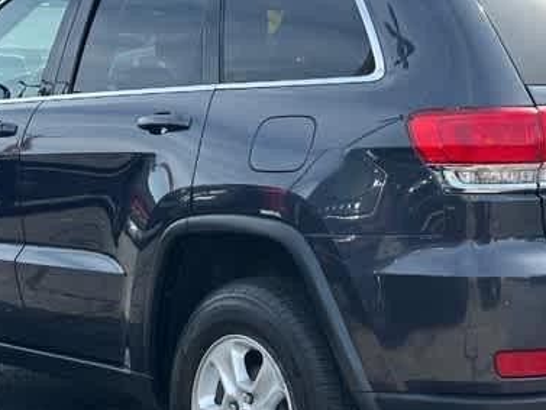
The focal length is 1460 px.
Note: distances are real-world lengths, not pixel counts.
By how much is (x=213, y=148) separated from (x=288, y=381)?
743mm

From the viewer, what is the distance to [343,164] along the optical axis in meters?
3.89

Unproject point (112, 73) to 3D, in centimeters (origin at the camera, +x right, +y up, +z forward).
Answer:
(-54, 44, 495)

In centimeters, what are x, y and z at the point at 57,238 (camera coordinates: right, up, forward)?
(-73, -11, 499)

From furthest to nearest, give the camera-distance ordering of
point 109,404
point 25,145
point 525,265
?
point 109,404
point 25,145
point 525,265

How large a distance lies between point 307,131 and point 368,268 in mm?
469

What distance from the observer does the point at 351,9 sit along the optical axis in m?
4.17

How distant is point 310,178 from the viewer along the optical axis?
396 centimetres

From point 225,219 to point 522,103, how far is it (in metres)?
0.97

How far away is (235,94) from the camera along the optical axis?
14.3 ft

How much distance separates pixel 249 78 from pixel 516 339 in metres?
1.26

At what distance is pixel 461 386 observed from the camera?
3.69 m

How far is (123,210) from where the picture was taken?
4649 millimetres

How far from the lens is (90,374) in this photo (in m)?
4.95

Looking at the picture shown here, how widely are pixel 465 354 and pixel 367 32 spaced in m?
0.97

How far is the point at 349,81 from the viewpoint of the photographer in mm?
4018

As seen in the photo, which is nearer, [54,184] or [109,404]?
[54,184]

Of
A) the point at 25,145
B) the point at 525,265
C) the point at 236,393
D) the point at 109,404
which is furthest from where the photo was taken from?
the point at 109,404

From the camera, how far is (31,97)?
17.3ft

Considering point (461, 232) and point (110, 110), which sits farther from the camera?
point (110, 110)

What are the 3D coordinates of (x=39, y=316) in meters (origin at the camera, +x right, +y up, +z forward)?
(-0.81, -0.39, 5.12)

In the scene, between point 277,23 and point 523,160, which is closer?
point 523,160

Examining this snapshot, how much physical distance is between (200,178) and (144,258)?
0.39 m
